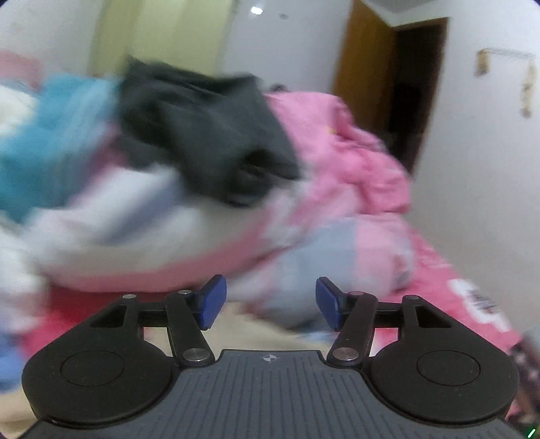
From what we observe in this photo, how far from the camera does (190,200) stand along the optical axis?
31.1 cm

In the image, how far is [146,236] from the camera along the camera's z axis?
27.9 cm

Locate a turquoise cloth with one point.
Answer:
(50, 134)

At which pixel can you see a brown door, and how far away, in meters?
(363, 67), 1.889 meters

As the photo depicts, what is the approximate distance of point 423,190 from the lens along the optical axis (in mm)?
1712

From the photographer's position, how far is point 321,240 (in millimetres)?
424

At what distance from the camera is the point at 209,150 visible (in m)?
0.285

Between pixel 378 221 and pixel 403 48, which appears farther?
pixel 403 48

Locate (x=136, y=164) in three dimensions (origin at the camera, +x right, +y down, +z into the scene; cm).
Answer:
(-17.2, -7.4, 28.5)

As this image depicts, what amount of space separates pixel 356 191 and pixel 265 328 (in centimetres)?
48.4

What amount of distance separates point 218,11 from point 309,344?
210.6 centimetres

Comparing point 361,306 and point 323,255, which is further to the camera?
point 323,255

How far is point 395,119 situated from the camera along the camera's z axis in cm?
211.8

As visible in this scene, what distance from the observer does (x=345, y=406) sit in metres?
0.043

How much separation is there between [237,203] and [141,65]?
1.094 ft

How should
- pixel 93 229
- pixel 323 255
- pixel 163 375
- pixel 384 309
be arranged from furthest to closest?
pixel 323 255 → pixel 93 229 → pixel 384 309 → pixel 163 375

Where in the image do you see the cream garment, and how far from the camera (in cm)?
[249,325], 34.7 cm

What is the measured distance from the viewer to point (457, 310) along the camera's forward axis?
0.492m

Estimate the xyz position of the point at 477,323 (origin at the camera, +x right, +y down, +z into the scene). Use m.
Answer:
(0.534, 0.260, 0.450)

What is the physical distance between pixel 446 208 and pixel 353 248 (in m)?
1.514
